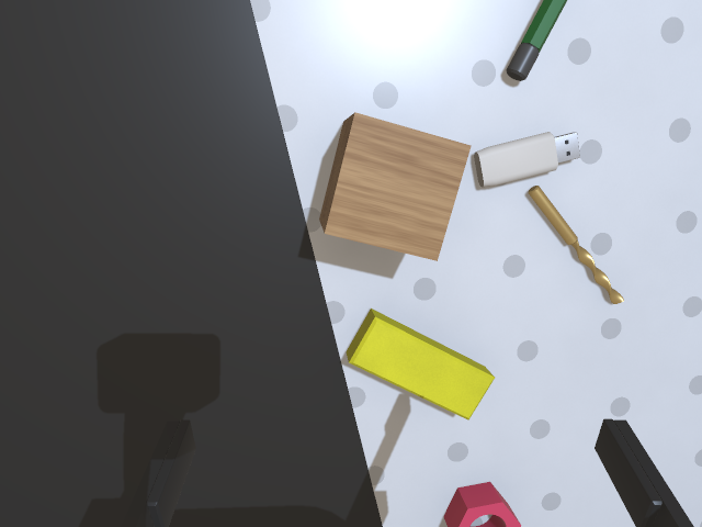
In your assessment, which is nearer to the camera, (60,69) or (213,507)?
(60,69)

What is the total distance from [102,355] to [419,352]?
0.487 feet

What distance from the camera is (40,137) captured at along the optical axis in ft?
0.700

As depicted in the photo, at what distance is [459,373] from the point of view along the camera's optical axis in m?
0.238

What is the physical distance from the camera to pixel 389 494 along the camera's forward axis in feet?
0.874

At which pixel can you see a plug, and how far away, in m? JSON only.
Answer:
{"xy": [524, 157], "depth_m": 0.228}

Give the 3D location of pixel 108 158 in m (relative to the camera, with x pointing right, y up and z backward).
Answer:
(-0.105, 0.045, -0.218)

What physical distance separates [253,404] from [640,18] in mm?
259

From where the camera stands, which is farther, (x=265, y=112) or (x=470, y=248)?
(x=470, y=248)

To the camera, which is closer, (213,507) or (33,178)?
(33,178)

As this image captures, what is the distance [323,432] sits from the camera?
25.5 cm

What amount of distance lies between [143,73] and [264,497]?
212mm

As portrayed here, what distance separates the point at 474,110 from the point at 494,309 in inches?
3.82

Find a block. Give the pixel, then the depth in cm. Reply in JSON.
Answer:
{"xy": [393, 186], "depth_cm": 18.7}

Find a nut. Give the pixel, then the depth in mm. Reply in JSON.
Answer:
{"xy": [477, 505], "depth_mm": 255}

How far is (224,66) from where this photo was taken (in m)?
0.215

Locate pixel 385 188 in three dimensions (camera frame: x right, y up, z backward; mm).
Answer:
(13, 28, -187)

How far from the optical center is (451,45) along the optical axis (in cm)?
22.3

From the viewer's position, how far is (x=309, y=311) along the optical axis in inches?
9.51

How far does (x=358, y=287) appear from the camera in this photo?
0.241 m
